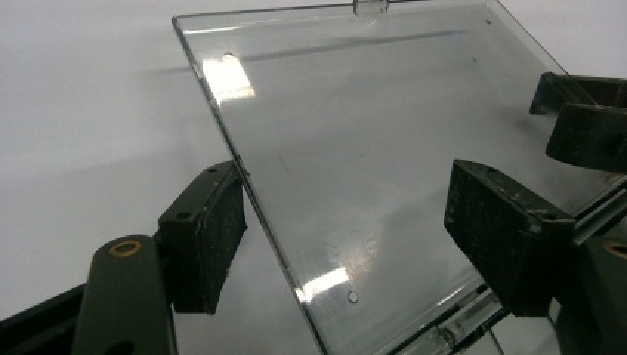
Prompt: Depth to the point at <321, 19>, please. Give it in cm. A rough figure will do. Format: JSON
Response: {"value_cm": 17}

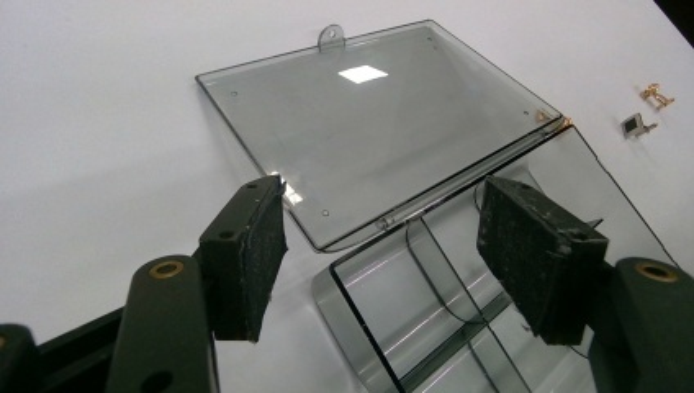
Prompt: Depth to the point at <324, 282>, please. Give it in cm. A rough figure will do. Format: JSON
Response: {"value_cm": 15}

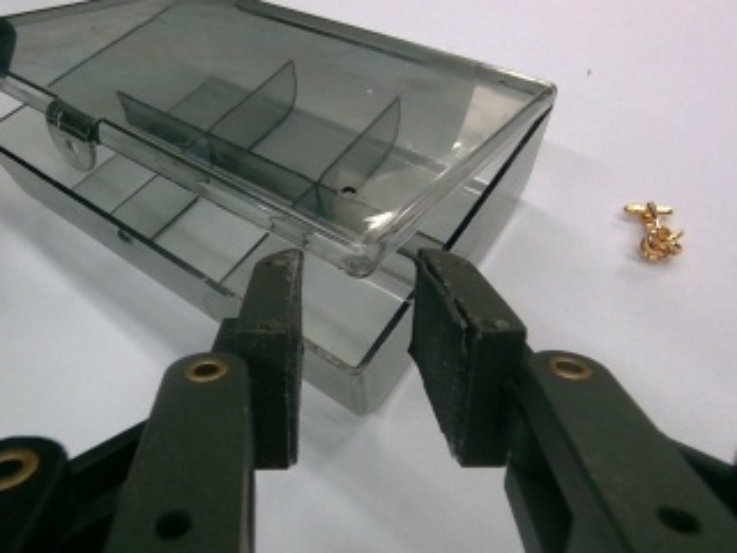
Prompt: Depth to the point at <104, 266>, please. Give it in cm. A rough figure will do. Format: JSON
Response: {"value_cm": 20}

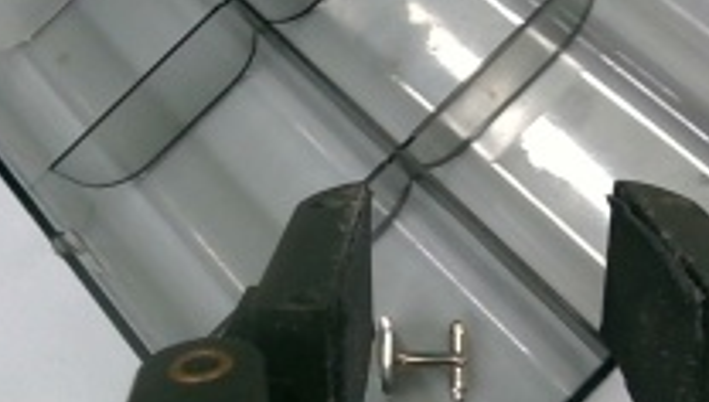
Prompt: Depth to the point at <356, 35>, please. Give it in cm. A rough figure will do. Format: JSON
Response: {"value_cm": 19}

